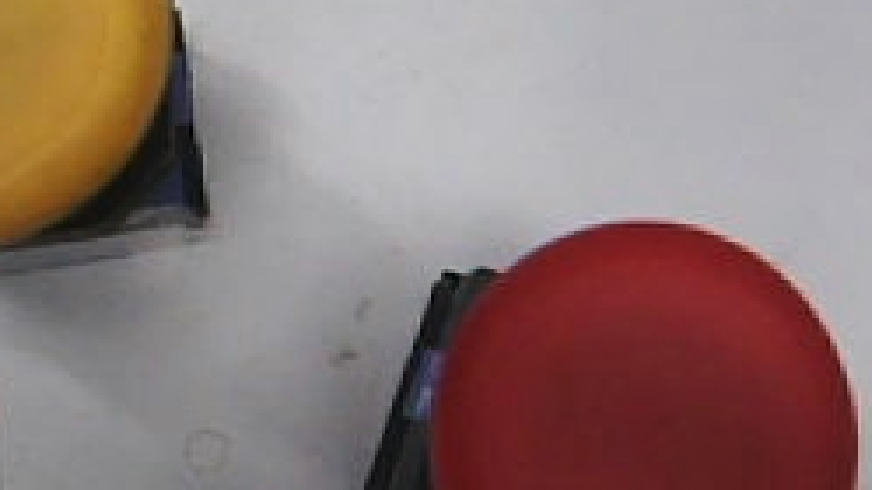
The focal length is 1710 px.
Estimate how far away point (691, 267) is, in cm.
15.5
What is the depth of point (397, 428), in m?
0.206
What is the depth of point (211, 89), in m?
0.224
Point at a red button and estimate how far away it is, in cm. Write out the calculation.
Location: (649, 407)
Edges: (432, 446), (856, 446)
Span in pixels = 856 - 432 = 424 px
Actual span ~ 3.8 cm
Distance = focal length * actual span / span in pixels = 1710 * 3.8 / 424 = 15.3 cm
